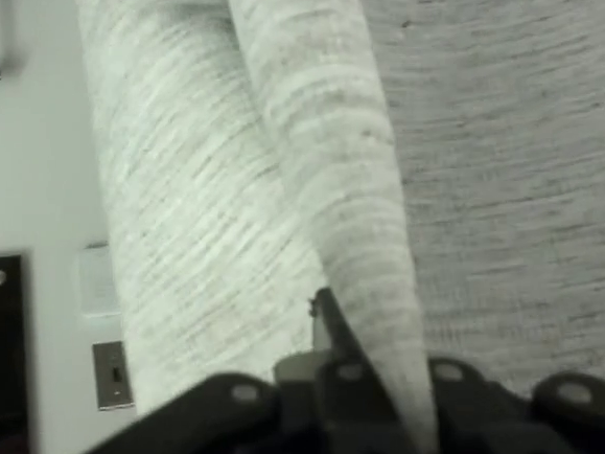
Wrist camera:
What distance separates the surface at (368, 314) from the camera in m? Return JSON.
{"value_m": 0.14}
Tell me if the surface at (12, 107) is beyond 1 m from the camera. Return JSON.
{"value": true}
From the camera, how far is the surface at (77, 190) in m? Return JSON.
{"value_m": 1.37}
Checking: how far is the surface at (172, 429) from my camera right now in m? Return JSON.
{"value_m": 0.11}
